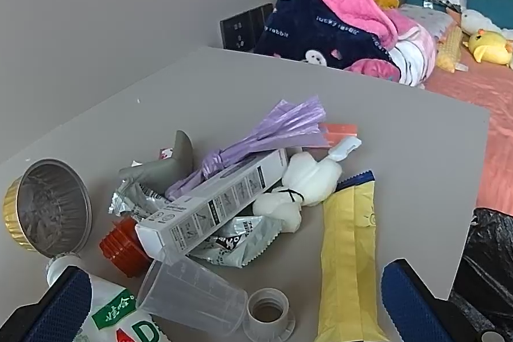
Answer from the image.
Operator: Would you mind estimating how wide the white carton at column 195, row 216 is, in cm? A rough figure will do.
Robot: Close to 3 cm.
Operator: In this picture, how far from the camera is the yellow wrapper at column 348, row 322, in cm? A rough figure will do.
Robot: Roughly 18 cm.
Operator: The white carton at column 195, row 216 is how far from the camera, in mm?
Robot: I'd say 224 mm.
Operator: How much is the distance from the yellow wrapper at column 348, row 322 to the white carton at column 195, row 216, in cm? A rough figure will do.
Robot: Looks like 11 cm.
